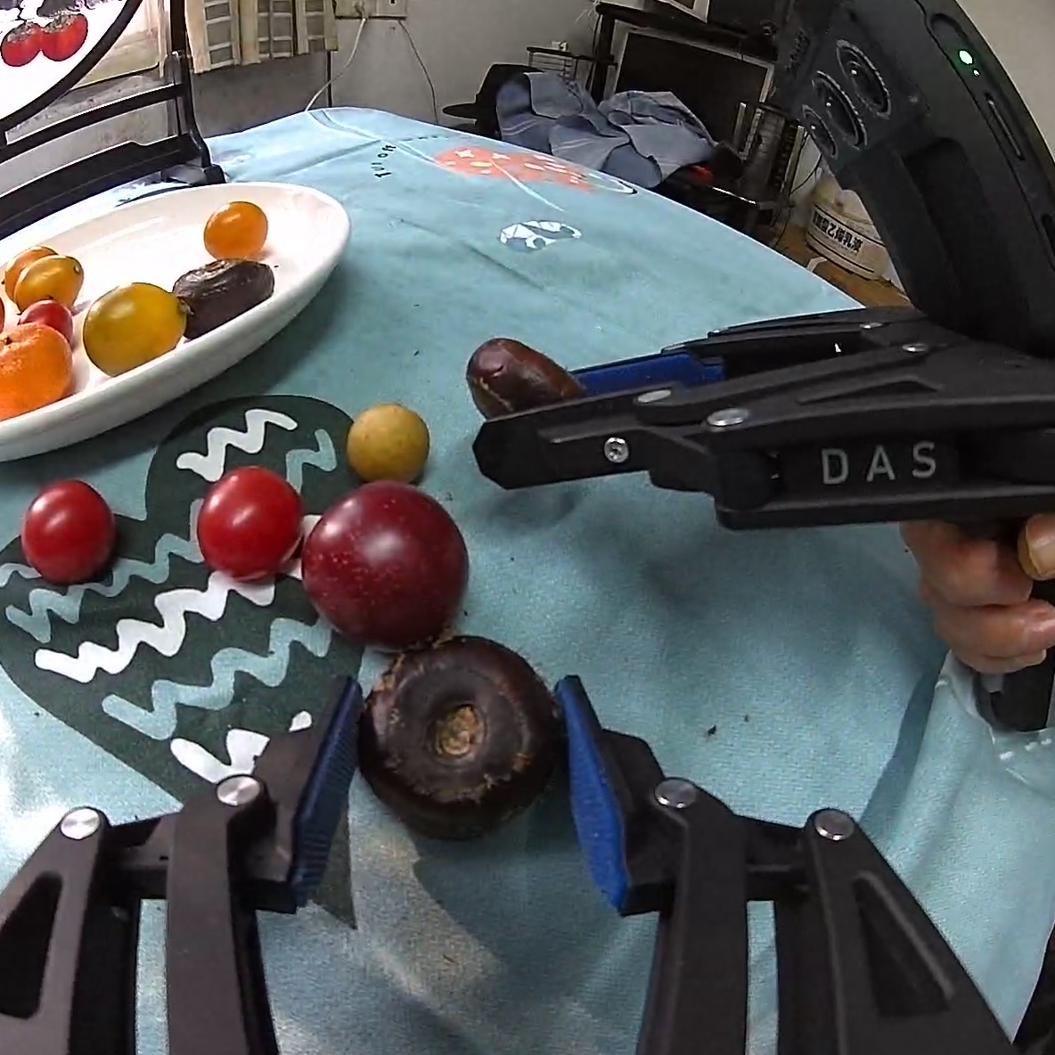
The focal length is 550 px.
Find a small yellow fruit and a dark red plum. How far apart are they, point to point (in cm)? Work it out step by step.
Small yellow fruit: at (388, 442), depth: about 15.3 cm
Dark red plum: at (385, 563), depth: about 11.6 cm
Offset in the image plane: about 3.4 cm
Depth offset = 15.3 - 11.6 = 3.7 cm
Distance = sqrt(offset in the image plane^2 + depth offset^2) = sqrt(3.4^2 + 3.7^2) = 5.0 cm
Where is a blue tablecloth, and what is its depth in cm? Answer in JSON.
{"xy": [633, 278], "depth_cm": 24.9}
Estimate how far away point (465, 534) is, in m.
0.161
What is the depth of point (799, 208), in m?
0.960
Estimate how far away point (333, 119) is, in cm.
51.3
